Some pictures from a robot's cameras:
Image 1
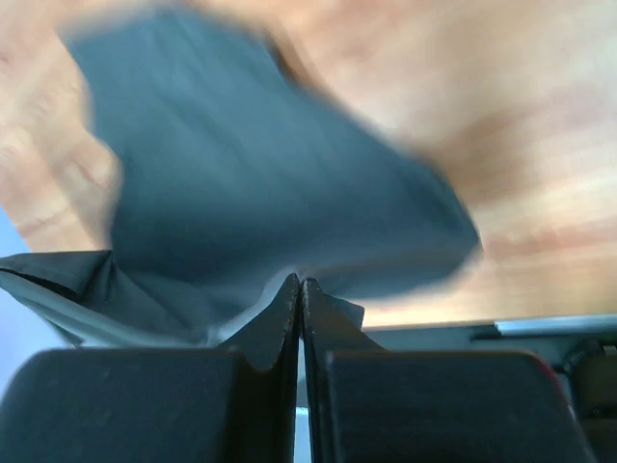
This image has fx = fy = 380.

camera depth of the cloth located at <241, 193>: 0.39m.
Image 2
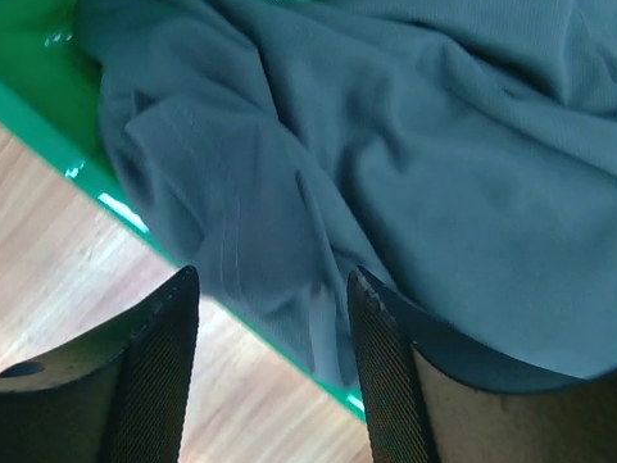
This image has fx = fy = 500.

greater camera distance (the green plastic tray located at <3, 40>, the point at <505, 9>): The point at <505, 9>.
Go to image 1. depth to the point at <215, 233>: 0.43m.
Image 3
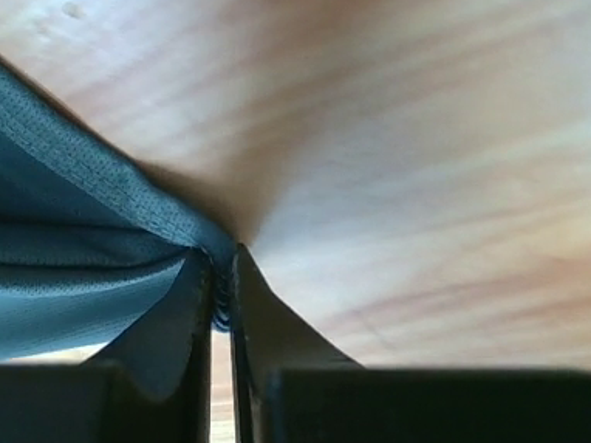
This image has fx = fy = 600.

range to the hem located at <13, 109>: 0.12m.
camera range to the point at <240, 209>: 0.14m.
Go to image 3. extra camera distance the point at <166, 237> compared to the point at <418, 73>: 0.04m.
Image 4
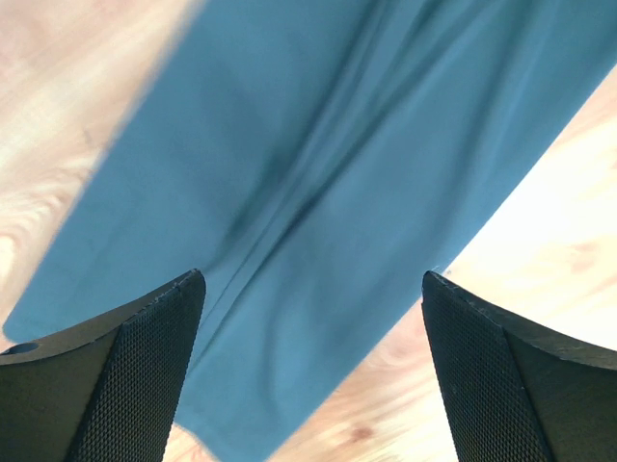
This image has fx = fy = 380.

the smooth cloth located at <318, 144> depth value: 0.22m.
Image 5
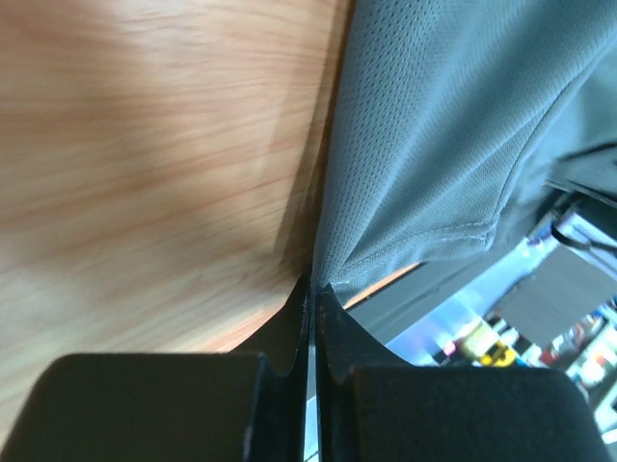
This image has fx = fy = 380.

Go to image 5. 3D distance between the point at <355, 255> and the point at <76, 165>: 0.11m.
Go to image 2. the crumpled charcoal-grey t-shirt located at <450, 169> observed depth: 0.20m.
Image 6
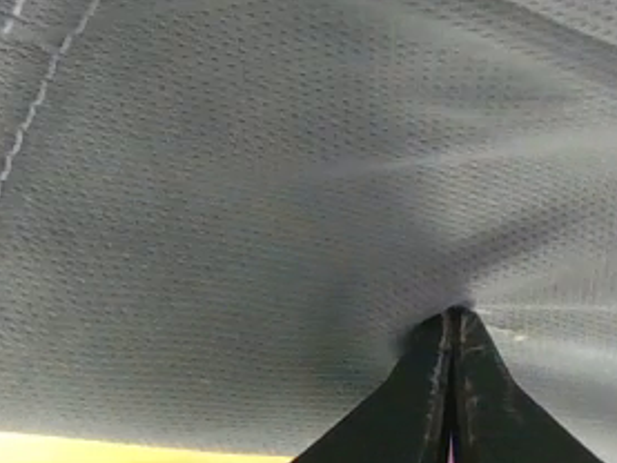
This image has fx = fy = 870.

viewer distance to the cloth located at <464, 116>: 0.11m.
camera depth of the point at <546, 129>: 0.11m.
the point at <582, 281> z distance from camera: 0.14m.
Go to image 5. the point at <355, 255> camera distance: 0.16m.
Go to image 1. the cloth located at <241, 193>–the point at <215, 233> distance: 0.07m.
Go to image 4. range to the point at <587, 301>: 0.25m.
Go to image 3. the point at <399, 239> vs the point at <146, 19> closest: The point at <146, 19>.
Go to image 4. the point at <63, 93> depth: 0.22m.
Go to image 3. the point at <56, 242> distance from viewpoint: 0.14m.
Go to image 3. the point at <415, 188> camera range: 0.13m.
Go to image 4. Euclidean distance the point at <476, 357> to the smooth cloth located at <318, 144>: 0.16m.
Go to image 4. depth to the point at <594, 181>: 0.23m.
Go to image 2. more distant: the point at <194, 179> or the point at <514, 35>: The point at <514, 35>.
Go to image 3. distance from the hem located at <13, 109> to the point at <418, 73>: 0.08m.
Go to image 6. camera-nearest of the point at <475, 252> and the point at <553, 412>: The point at <475, 252>.
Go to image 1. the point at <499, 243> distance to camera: 0.29m.
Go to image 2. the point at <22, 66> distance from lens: 0.16m.
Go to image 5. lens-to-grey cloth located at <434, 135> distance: 0.14m.
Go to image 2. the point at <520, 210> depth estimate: 0.21m.
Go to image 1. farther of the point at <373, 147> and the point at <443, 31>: The point at <373, 147>.
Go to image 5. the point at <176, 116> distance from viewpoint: 0.07m.
